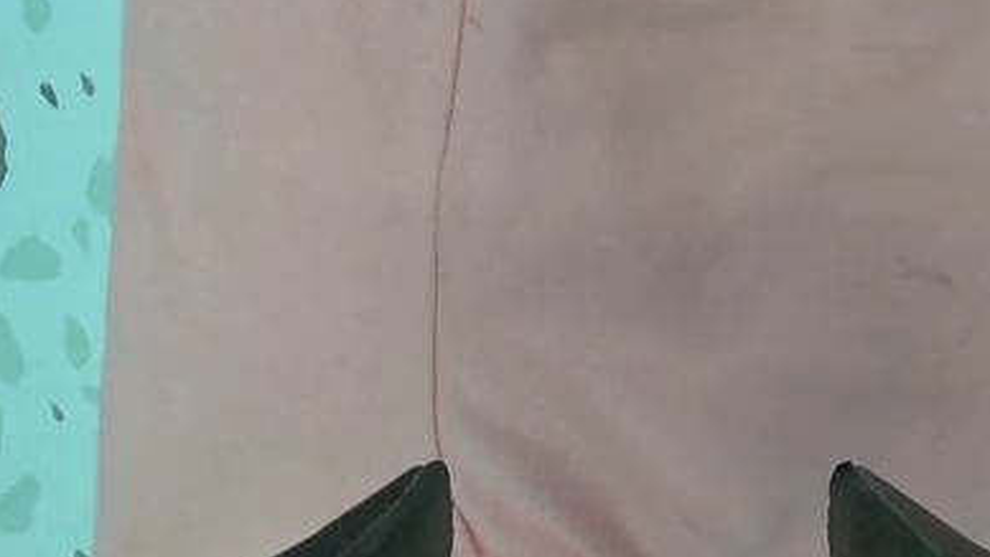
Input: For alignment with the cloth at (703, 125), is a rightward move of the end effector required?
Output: Yes.
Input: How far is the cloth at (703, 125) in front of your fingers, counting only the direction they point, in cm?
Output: 9.5 cm.
